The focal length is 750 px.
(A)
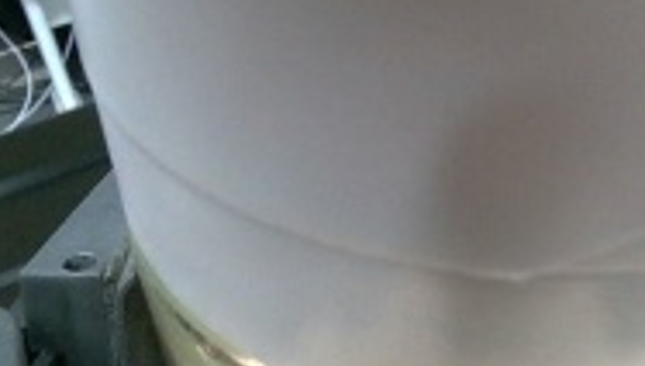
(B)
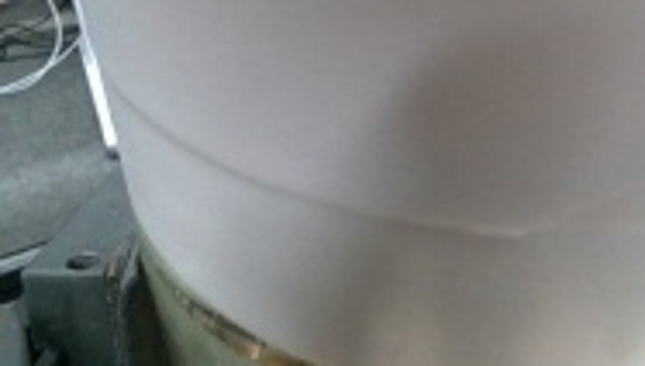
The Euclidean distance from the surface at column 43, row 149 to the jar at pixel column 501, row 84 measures 176.4cm.
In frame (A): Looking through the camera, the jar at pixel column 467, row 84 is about 4.5cm away.
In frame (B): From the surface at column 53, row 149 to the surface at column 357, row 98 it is 174.9cm.
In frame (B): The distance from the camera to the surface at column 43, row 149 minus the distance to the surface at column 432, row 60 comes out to 164.8cm.
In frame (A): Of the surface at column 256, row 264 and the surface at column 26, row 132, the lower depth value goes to the surface at column 256, row 264.
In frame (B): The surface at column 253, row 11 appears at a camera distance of 4.7cm.
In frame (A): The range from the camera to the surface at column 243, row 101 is 5.1cm.
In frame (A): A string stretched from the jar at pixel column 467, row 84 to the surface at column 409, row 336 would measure 2.3cm.
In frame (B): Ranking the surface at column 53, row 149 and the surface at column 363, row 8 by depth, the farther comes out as the surface at column 53, row 149.
